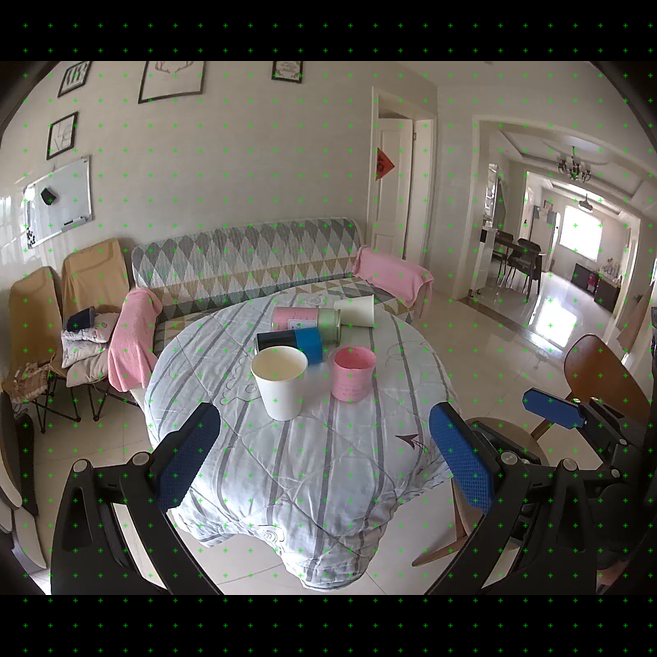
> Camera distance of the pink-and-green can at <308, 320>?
Looks like 0.475m.
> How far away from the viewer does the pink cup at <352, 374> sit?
0.340m.
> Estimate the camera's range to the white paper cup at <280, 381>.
It's roughly 0.288m from the lens.
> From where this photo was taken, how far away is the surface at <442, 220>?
I'd estimate 2.337m.
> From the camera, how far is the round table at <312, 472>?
Its depth is about 0.269m.
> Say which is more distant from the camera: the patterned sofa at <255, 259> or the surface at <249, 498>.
The patterned sofa at <255, 259>.
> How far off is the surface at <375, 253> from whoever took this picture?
That's 1.708m.
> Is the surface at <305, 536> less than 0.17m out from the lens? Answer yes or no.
no
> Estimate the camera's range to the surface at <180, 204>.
It's roughly 1.214m from the lens.
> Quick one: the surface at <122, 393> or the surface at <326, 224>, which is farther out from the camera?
The surface at <326, 224> is farther.
